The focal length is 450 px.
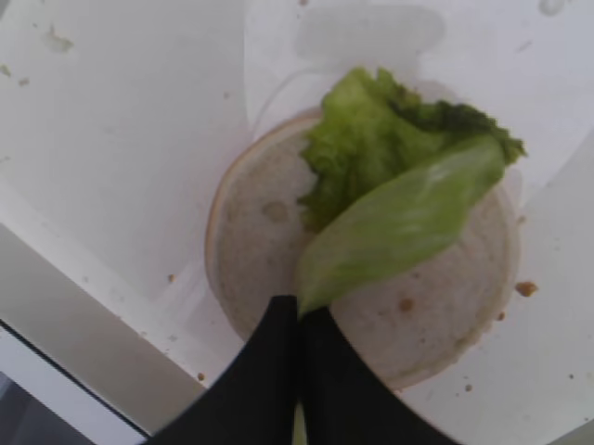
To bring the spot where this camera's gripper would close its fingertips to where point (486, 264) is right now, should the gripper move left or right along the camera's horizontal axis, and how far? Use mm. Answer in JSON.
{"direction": "right", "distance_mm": 53}

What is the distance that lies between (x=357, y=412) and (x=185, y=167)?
0.334 ft

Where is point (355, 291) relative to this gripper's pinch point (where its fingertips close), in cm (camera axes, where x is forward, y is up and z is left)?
(2.0, 0.7, -1.7)

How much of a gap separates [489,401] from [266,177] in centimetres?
11.4

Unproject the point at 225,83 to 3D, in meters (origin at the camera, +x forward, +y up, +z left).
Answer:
(0.137, 0.038, 0.022)

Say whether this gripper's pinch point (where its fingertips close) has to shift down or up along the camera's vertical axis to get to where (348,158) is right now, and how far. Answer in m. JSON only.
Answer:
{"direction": "up", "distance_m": 0.047}

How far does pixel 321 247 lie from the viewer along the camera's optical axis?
112mm

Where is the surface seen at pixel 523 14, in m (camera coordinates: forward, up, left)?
(0.119, 0.051, -0.058)

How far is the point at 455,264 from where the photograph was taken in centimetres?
13.2

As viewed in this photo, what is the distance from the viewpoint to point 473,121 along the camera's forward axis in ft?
0.403

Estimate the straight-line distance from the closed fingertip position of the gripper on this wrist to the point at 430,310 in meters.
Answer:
0.044

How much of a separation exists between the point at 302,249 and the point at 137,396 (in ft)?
0.280

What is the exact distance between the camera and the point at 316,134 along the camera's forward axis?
0.404 ft

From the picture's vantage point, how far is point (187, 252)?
0.523ft

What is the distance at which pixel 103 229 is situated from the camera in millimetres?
161

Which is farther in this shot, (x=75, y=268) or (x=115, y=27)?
(x=75, y=268)

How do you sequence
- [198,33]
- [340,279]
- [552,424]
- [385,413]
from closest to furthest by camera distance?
[385,413] → [340,279] → [198,33] → [552,424]

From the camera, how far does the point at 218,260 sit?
141 millimetres

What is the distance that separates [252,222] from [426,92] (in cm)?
6.3

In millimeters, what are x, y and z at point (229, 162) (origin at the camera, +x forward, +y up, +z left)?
(145, 15, 22)

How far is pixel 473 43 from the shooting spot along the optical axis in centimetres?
12.3

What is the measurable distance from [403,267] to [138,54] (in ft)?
0.327

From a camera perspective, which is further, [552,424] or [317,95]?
[552,424]

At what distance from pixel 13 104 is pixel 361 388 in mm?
144

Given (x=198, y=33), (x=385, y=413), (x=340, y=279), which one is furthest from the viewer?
(x=198, y=33)

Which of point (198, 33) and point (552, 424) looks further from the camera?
point (552, 424)

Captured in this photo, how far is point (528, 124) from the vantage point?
12.8cm
